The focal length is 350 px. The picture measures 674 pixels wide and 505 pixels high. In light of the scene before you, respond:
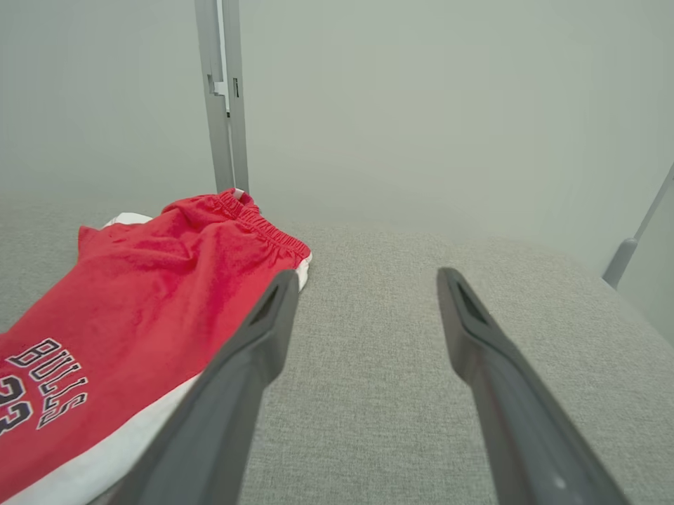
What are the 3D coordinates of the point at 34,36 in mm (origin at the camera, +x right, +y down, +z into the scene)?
(-582, -415, 652)

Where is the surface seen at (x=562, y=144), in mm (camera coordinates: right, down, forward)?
(497, -240, 731)

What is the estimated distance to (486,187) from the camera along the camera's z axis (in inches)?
30.95

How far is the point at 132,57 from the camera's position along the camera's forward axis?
2.205 feet

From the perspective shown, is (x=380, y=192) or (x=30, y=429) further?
(x=380, y=192)

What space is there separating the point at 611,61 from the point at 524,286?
0.61 metres

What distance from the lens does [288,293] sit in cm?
9.6

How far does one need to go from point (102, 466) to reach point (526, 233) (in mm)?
904

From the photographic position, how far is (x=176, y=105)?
718 mm

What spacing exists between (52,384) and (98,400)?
0.136 feet

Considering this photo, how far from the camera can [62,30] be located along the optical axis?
25.45 inches

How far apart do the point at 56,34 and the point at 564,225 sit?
1.17 metres

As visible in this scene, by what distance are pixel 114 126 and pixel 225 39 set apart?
306 millimetres

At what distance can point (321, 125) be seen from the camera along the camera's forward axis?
727mm

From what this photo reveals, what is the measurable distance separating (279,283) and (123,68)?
801 mm

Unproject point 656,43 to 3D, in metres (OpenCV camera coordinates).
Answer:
(0.635, -0.416, 0.624)

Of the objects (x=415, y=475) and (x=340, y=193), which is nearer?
(x=415, y=475)

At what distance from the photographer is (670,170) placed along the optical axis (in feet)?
2.46

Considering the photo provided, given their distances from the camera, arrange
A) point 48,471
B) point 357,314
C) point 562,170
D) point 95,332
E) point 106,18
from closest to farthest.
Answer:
point 48,471 → point 95,332 → point 357,314 → point 106,18 → point 562,170

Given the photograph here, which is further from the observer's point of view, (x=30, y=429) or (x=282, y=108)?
(x=282, y=108)

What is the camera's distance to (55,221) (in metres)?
0.40

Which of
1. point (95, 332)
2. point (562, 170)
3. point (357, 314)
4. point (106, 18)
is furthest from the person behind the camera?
point (562, 170)

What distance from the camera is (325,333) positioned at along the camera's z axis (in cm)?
27.7
